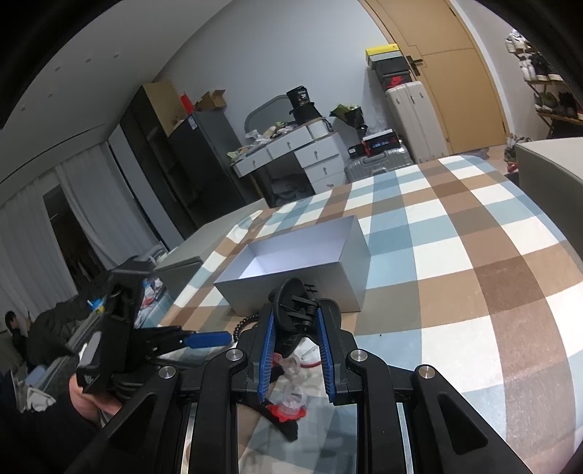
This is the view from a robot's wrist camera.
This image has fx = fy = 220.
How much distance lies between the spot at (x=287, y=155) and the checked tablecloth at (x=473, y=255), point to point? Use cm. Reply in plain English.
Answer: roughly 218 cm
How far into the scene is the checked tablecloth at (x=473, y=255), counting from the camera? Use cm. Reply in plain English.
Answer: Roughly 19 cm from the viewpoint.
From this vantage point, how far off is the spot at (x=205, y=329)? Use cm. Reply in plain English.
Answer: It's about 32 cm away.
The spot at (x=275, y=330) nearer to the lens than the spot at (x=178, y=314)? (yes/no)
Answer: yes
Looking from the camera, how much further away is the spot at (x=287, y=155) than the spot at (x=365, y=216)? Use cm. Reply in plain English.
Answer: The spot at (x=287, y=155) is farther by 172 cm.
